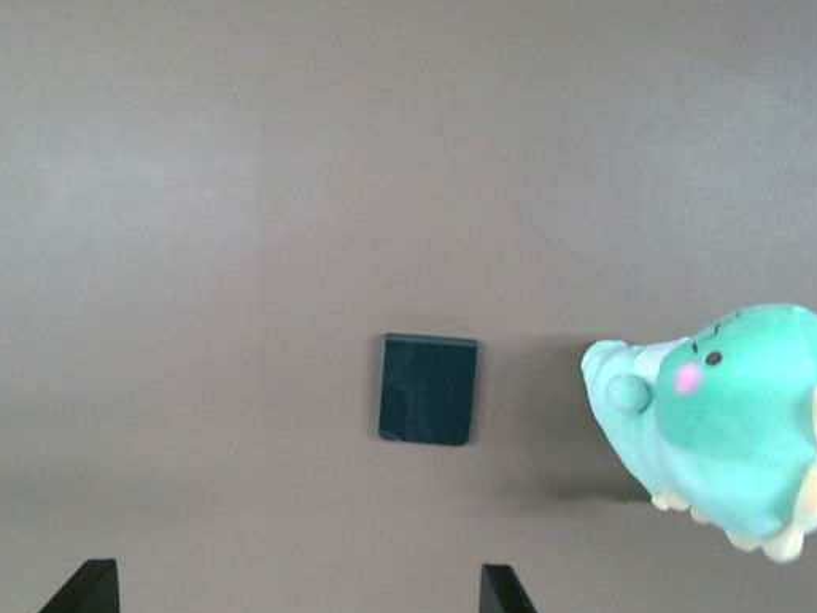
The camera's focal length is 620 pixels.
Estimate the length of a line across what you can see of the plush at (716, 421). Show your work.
Actual size ≈ 11.3 cm
Edges: (716, 323), (716, 526)
Apparent size = 526 − 323 = 203 px
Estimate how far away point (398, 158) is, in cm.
46.7
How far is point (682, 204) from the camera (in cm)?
45.2
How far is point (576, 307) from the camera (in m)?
0.470
